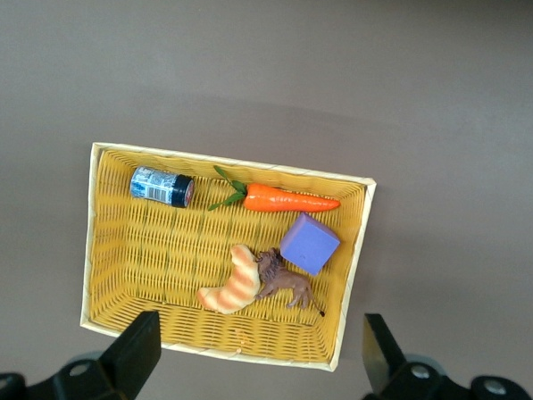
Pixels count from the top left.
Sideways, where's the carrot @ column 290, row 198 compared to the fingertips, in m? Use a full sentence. To line the gripper up with the carrot @ column 290, row 198, it needs to move 0.02 meters to the right.
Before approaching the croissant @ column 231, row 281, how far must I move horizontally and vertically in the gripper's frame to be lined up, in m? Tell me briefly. Go 0.07 meters to the left and 0.11 meters down.
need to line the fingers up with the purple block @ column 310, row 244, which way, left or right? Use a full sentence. In this image, the purple block @ column 310, row 244 sits on the gripper's right.
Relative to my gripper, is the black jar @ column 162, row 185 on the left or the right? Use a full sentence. Horizontally, the black jar @ column 162, row 185 is offset from the gripper to the left.
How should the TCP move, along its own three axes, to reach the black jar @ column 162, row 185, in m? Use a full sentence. Move 0.16 meters to the left, 0.04 meters up and 0.33 meters forward.
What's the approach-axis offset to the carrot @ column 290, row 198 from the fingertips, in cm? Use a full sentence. In the gripper's forward direction, the gap from the tips to the carrot @ column 290, row 198 measures 35 centimeters.
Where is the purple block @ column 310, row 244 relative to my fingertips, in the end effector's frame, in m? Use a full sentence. You'd move 0.04 meters to the right, 0.05 meters down and 0.32 meters forward.
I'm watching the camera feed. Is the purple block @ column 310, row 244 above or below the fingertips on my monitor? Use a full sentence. The purple block @ column 310, row 244 appears above the fingertips in the picture.
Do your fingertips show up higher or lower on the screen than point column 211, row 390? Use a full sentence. In the 2D image, the fingertips appear higher than point column 211, row 390.
